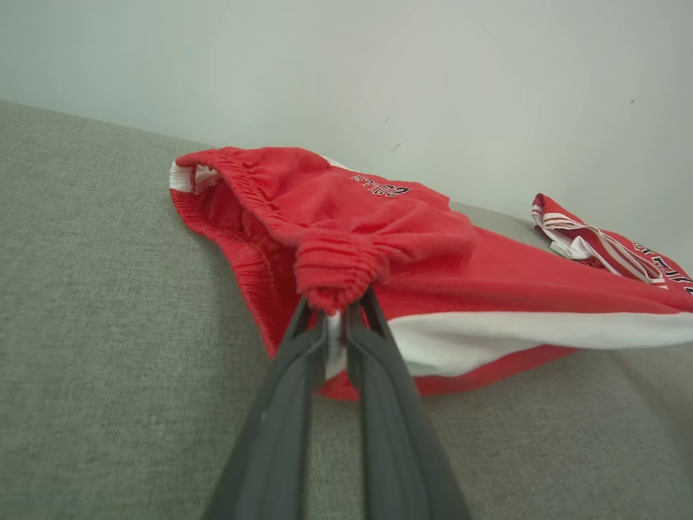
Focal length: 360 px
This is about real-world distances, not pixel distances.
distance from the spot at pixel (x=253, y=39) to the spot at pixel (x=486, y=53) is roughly 297 millimetres
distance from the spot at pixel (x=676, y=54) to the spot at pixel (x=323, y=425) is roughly 759 millimetres
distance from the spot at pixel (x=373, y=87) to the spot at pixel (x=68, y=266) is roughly 403 millimetres
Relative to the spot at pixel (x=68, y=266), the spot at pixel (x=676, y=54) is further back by 381 millimetres.
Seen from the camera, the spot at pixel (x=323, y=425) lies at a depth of 139 millimetres.
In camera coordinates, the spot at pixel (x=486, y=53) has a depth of 452 millimetres.
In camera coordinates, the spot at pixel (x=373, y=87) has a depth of 443 millimetres.
